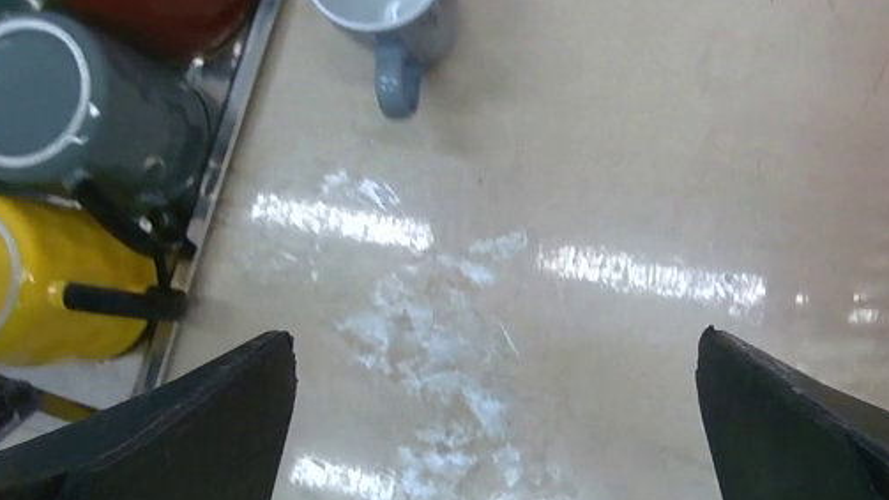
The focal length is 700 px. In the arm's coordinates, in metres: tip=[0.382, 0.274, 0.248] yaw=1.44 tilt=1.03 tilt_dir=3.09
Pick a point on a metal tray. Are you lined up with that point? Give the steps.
Metal tray: at (225, 76)
Going straight down, the gripper lands at: (553, 361)
Offset right in the image: about -0.188 m
Offset up in the image: about 0.164 m
Image right, in the arm's axes = (cos(yaw), sin(yaw)) = (cos(1.44), sin(1.44)) = (0.130, 0.991)
Image up, in the arm's axes = (-sin(yaw), cos(yaw)) = (-0.991, 0.130)
Move = offset right * image right + offset up * image up = -0.188 * (0.130, 0.991) + 0.164 * (-0.991, 0.130) = (-0.187, -0.165) m
New position = tip + move = (0.382, 0.274) + (-0.187, -0.165) = (0.195, 0.109) m
Length of the move = sqrt((-0.187)^2 + (-0.165)^2) = 0.249 m
Lined up (within 0.02 m)? 0.249 >= 0.02, so no
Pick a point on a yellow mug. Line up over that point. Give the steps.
Yellow mug: at (29, 283)
Going straight down, the gripper lands at: (553, 361)
Offset right in the image: about -0.232 m
Offset up in the image: about 0.034 m
Image right, in the arm's axes = (cos(yaw), sin(yaw)) = (cos(1.44), sin(1.44)) = (0.130, 0.991)
Image up, in the arm's axes = (-sin(yaw), cos(yaw)) = (-0.991, 0.130)
Move = offset right * image right + offset up * image up = -0.232 * (0.130, 0.991) + 0.034 * (-0.991, 0.130) = (-0.064, -0.225) m
New position = tip + move = (0.382, 0.274) + (-0.064, -0.225) = (0.318, 0.049) m
Length of the move = sqrt((-0.064)^2 + (-0.225)^2) = 0.234 m
Already lined up (within 0.02 m)? 0.234 >= 0.02, so no
